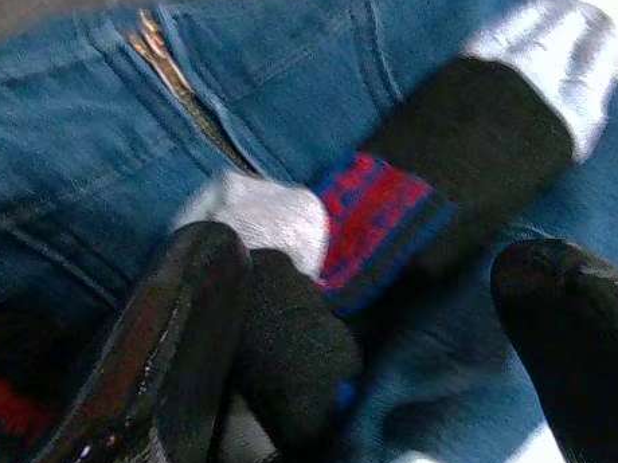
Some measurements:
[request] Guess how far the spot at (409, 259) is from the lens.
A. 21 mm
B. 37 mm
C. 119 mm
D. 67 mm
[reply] C
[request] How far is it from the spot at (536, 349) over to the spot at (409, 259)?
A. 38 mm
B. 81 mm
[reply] A
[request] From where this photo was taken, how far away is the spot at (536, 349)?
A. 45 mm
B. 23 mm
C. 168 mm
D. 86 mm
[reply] D
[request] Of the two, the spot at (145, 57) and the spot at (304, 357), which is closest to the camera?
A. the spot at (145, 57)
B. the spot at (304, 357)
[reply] B
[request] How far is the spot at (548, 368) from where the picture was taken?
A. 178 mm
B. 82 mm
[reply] B
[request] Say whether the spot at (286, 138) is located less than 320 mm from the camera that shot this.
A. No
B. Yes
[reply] B
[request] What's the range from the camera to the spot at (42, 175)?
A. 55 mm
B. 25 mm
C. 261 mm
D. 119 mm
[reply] D
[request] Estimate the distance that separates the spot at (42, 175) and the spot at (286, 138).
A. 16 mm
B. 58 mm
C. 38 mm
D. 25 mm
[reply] B
